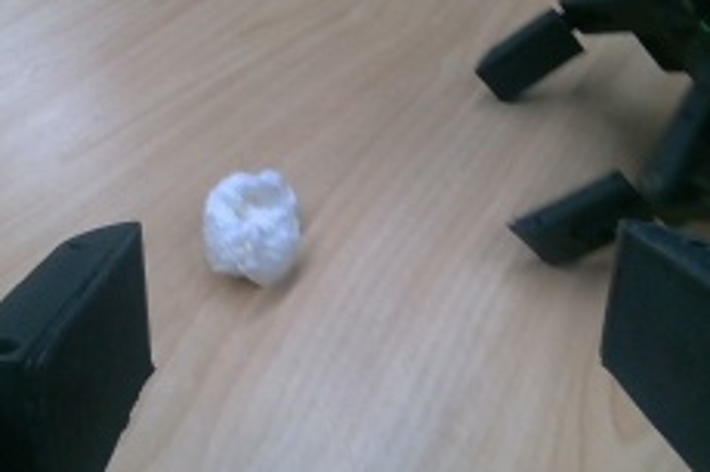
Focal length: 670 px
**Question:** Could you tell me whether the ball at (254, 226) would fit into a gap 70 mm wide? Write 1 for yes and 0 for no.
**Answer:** 1

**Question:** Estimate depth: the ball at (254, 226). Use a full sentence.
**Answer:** The ball at (254, 226) appears at a camera distance of 213 mm.

